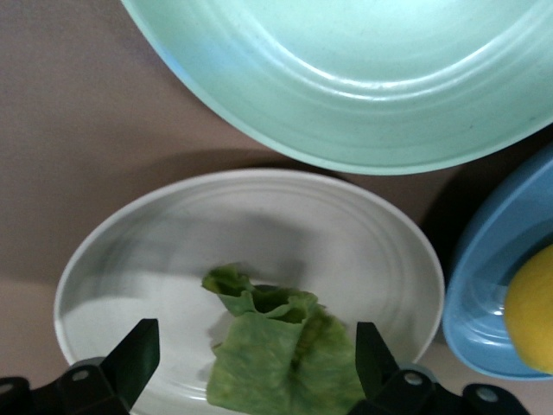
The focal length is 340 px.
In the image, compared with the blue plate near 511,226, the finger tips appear lower.
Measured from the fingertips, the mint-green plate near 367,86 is 0.124 meters away.
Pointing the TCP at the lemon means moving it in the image up.
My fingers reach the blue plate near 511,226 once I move 0.135 meters to the right, 0.052 meters up and 0.018 meters forward.
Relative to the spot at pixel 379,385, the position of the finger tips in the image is higher.
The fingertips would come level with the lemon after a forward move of 0.017 meters.
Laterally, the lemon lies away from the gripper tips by 0.146 meters to the right.
